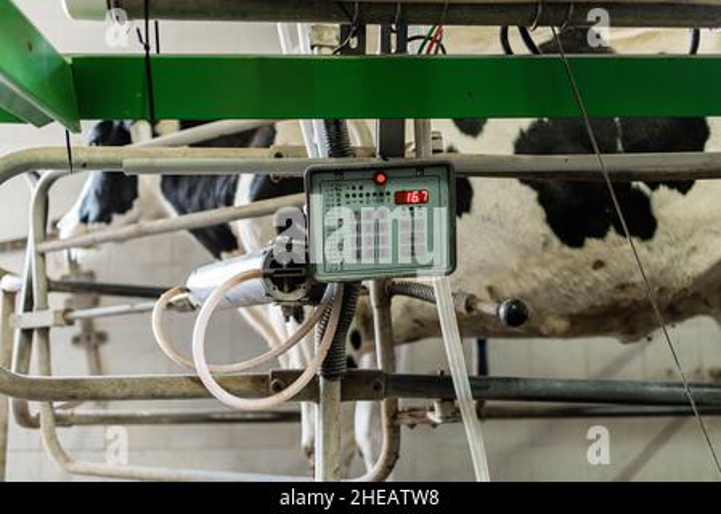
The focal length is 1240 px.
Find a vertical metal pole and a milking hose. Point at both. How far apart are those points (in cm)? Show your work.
Vertical metal pole: pixel (326, 381), depth ≈ 194.1 cm
Milking hose: pixel (252, 362), depth ≈ 183.0 cm
Difference in the image plane ≈ 11.3 cm
Depth difference = 194.1 - 183.0 = 11.1 cm
Distance = √(difference in the image plane² + depth difference²) = √(11.3² + 11.1²) = 15.8 cm
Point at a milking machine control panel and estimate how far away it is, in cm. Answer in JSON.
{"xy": [381, 220], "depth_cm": 175.8}
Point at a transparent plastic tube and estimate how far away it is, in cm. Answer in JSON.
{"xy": [461, 376], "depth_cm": 196.7}
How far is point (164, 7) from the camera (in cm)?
165.4
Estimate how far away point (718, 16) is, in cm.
171.7
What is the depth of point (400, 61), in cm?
170.8
